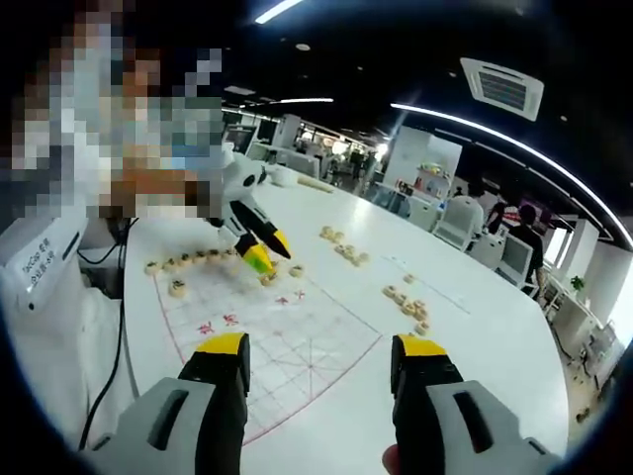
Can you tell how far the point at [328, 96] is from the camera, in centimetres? 407.5 centimetres
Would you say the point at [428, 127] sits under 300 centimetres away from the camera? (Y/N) N
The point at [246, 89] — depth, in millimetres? 4045 millimetres
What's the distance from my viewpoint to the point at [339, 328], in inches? 11.2 inches
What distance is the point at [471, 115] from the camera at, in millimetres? 2534 millimetres
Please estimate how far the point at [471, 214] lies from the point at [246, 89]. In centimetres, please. 546.7 centimetres
